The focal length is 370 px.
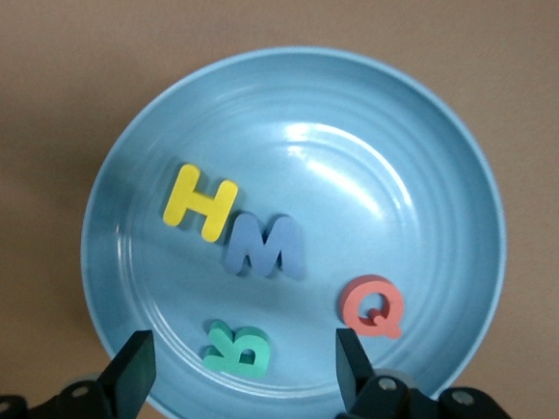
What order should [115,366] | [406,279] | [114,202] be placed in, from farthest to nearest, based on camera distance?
[406,279] → [114,202] → [115,366]

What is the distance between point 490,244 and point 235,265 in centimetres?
12.4

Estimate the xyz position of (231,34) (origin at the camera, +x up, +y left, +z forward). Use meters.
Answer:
(0.084, 0.023, 0.176)

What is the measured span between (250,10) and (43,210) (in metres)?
0.143

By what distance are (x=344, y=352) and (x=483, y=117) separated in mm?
139

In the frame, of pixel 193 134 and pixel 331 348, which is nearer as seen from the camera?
pixel 193 134

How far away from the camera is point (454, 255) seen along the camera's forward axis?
0.192m

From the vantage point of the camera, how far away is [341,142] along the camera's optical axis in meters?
0.183

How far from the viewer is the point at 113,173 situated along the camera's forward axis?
6.48 inches

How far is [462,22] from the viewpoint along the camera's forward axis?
0.182 m

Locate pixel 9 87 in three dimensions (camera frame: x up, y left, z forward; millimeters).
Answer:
(59, 130, 174)

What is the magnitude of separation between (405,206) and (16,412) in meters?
0.172

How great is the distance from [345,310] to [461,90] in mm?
126

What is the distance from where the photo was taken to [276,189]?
18.5 centimetres

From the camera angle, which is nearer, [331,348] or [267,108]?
[267,108]

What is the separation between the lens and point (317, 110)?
177 mm

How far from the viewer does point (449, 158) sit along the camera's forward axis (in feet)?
0.584

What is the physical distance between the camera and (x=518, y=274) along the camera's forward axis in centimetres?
20.8

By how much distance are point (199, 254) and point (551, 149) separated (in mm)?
190

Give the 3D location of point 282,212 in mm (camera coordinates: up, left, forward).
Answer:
(-1, -2, 188)

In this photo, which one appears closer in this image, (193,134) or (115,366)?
(115,366)

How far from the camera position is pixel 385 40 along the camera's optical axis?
18.1cm

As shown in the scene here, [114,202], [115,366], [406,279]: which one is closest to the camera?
[115,366]
